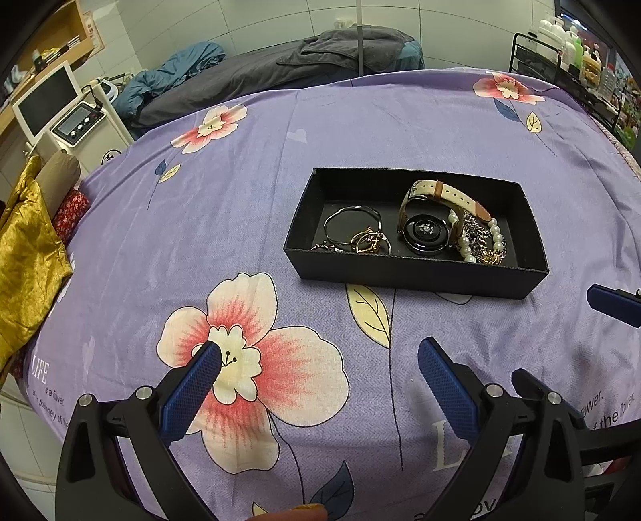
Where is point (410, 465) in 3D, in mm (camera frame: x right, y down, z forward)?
(59, 128, 115)

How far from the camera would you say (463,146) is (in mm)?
247

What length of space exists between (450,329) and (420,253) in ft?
0.222

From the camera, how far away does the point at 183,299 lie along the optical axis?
0.210 metres

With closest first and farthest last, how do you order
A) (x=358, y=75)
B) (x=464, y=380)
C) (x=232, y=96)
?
(x=464, y=380)
(x=358, y=75)
(x=232, y=96)

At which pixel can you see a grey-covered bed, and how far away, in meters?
(305,60), 0.541 meters

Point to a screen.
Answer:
(58, 106)

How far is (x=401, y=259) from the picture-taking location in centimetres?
15.1

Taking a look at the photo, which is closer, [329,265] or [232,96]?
[329,265]

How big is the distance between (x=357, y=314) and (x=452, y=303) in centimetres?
7.4

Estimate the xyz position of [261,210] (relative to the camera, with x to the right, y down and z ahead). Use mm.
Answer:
(-63, -64, 253)

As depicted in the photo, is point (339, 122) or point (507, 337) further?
point (339, 122)

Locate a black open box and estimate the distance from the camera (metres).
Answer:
[405, 271], 0.163 metres

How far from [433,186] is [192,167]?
35.6cm

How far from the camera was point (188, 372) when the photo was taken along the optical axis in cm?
8.4

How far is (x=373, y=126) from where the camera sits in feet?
0.980

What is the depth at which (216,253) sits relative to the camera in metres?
0.233

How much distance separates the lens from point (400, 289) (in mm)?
185

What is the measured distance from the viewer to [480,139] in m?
0.247

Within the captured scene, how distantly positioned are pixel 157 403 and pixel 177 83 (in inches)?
63.80

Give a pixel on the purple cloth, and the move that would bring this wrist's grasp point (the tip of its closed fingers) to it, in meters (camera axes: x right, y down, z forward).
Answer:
(240, 192), offset (-0.095, -0.128, 0.145)
